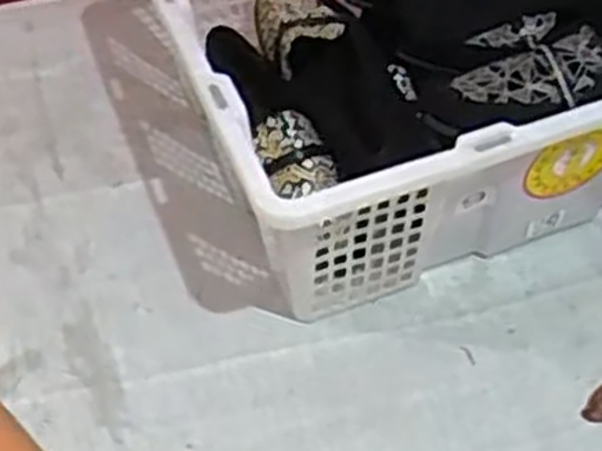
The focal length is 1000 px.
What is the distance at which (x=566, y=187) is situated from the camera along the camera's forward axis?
72.9 centimetres

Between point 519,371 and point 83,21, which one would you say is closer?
point 519,371

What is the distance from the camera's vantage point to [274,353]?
28.44 inches

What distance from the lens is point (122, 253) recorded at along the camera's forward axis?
78.2 centimetres

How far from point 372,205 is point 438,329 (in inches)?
5.66

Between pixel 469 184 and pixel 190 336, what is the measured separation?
0.23 m

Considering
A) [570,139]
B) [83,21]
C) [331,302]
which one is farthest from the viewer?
[83,21]

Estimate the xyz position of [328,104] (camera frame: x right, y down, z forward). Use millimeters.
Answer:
(22, -96, 783)

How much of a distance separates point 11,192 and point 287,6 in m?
0.27

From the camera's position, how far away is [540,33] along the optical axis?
0.79 meters

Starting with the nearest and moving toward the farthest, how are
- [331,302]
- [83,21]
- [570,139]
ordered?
[570,139], [331,302], [83,21]

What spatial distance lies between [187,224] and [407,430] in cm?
24.3

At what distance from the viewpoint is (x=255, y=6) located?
2.894 ft

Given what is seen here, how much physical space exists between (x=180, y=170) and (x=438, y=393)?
29.1cm

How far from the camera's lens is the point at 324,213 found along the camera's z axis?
0.61 metres

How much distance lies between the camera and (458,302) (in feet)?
2.48

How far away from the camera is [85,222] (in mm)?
805

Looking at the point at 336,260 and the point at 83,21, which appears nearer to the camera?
the point at 336,260

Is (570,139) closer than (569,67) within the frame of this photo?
Yes

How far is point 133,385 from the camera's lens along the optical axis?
0.71m

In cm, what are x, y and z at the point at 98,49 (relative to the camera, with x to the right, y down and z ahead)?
(-18.7, -16.4, 93.5)

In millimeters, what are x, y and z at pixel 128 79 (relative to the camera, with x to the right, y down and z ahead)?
(-156, -133, 912)

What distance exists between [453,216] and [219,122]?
0.584ft
